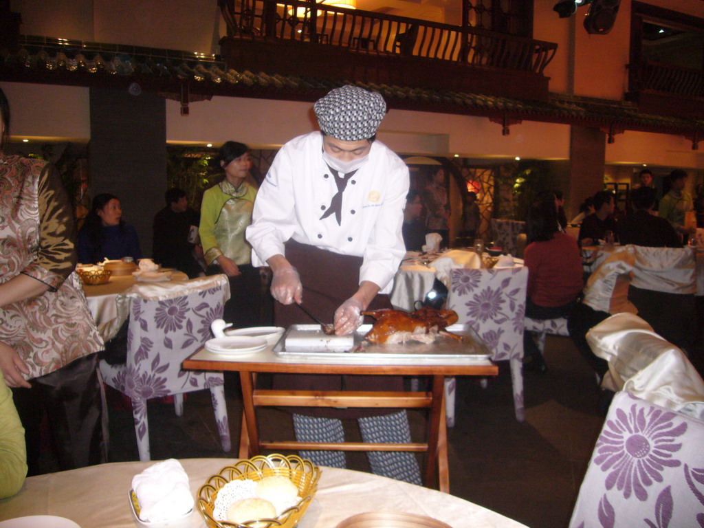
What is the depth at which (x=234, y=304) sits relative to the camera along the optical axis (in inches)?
156

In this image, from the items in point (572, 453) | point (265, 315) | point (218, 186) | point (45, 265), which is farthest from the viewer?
point (265, 315)

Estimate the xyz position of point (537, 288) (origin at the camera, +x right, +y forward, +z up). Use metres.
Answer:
(1.50, 4.08, -0.20)

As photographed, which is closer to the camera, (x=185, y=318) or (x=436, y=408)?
(x=436, y=408)

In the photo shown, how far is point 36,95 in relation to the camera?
6398 millimetres

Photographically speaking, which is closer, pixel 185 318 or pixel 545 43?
pixel 185 318

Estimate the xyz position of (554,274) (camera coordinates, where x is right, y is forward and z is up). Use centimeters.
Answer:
(160, 400, -8)

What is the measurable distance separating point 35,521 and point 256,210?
1.30 metres

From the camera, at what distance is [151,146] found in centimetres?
692

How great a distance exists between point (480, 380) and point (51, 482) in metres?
3.63

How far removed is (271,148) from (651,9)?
942cm

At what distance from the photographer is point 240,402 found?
3.81 meters

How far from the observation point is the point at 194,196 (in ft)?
27.5

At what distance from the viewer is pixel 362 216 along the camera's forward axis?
1.87 meters

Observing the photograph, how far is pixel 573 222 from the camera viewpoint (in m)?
8.64

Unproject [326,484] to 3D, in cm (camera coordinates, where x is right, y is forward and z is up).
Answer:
(-5, 95, -41)

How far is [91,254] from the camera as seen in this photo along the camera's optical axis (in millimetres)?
4324

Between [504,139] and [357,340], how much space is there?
913 cm

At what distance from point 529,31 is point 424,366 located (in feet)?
35.8

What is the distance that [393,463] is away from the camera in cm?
193

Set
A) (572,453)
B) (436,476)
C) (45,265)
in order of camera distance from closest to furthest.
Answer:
(45,265)
(436,476)
(572,453)

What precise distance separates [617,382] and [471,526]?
0.60 metres

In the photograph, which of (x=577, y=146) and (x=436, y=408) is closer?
(x=436, y=408)
